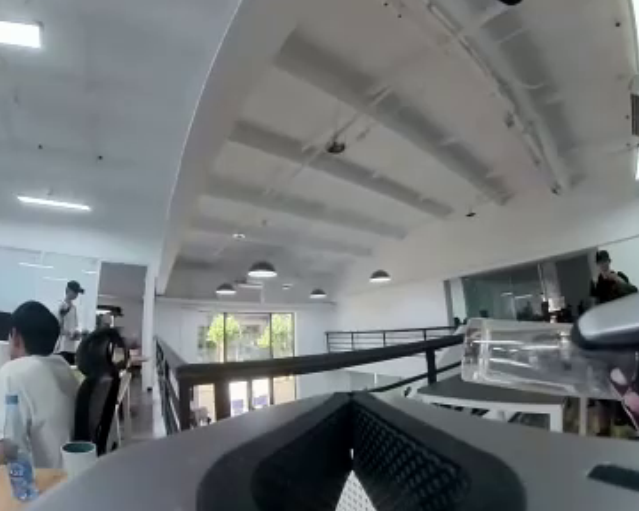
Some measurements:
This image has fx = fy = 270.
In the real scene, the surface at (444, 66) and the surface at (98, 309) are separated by 6.15 meters, point to point.
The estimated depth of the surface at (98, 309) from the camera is 4.03 meters.
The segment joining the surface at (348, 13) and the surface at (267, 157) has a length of 2.36 meters.
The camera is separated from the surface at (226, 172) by 4.25 meters.
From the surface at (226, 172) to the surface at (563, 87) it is 4.80 meters.
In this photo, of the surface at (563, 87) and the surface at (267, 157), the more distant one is the surface at (267, 157).
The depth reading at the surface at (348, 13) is 1.84 meters.
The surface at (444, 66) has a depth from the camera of 2.27 meters.
